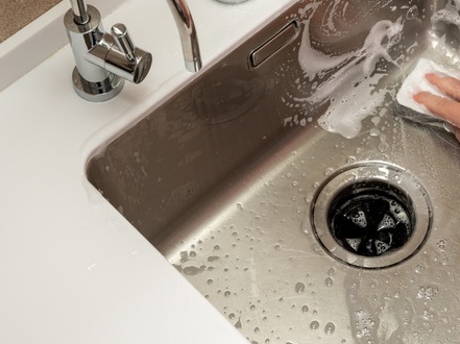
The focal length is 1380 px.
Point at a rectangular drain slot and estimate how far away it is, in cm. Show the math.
Position in the image: (274, 44)
Endpoints: (250, 64), (297, 24)
Size in pixels = √((297 - 250)² + (64 - 24)²) = 62 px
Physical size ≈ 5.8 cm
Distance = focal length · physical size / size in pixels = 1380 · 5.8 / 62 = 129.1 cm
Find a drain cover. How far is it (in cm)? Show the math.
Position in the image: (371, 215)
Endpoints: (312, 217), (430, 213)
Size in pixels = √((430 - 312)² + (217 - 213)²) = 118 px
Physical size ≈ 11.8 cm
Distance = focal length · physical size / size in pixels = 1380 · 11.8 / 118 = 138.0 cm
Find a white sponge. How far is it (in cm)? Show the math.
Position in the image: (422, 84)
Endpoints: (400, 103), (444, 67)
Size in pixels = √((444 - 400)² + (103 - 67)²) = 57 px
Physical size ≈ 5.9 cm
Distance = focal length · physical size / size in pixels = 1380 · 5.9 / 57 = 142.8 cm
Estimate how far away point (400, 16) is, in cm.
142.5
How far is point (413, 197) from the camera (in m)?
1.37
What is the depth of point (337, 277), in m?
1.31
